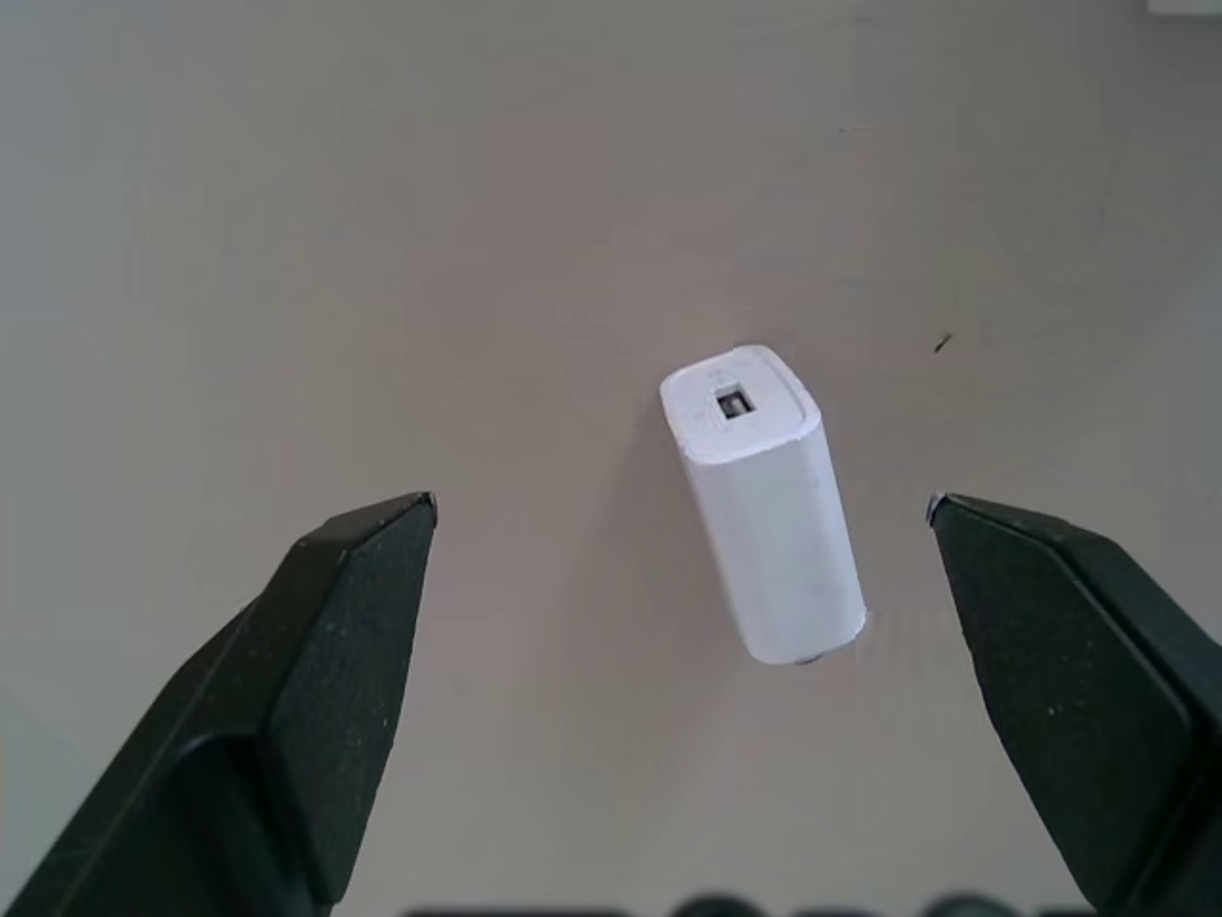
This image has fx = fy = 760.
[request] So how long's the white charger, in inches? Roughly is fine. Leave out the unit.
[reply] 2
